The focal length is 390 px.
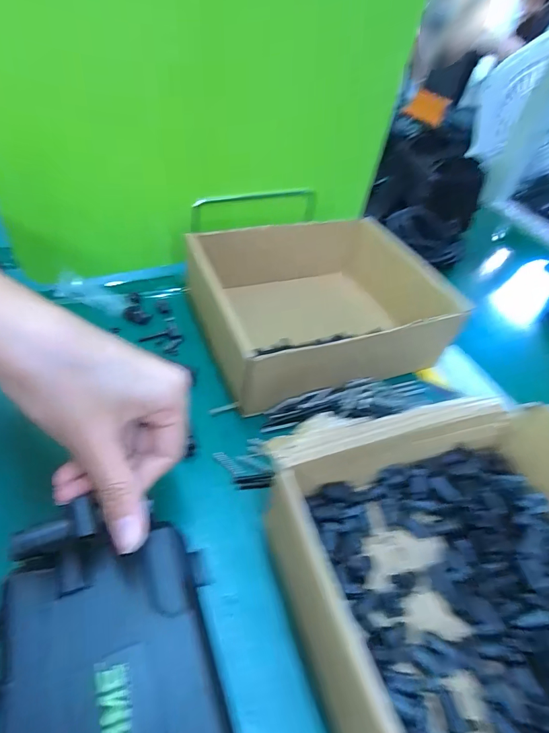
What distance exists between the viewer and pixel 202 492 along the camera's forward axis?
0.267 m

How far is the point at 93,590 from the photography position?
193mm

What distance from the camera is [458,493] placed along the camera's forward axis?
269 millimetres

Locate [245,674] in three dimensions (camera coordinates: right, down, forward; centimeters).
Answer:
(-1.5, 16.1, 20.5)

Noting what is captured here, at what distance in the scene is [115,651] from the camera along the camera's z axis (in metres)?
0.180

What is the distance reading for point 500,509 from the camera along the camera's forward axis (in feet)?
0.860

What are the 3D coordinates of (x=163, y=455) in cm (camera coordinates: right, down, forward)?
(-6.1, 4.9, 21.5)

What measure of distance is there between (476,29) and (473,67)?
215mm

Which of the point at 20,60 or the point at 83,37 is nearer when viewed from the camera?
the point at 83,37

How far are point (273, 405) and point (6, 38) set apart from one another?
415mm

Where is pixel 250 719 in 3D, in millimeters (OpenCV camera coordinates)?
(-12, 175, 194)

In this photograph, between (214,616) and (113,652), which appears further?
(214,616)

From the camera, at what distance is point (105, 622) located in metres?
0.187

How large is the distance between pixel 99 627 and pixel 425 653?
0.554 ft

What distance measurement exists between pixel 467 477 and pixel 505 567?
57 millimetres

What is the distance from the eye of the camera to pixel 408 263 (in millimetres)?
389

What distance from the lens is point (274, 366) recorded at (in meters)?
0.276

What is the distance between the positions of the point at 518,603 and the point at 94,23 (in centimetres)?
52.0

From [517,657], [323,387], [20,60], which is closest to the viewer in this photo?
[517,657]

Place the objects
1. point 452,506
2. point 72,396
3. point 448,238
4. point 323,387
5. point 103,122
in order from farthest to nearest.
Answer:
point 448,238, point 103,122, point 323,387, point 452,506, point 72,396

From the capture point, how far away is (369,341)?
0.307m

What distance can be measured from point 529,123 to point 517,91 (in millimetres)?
109

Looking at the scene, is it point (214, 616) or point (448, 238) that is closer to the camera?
point (214, 616)
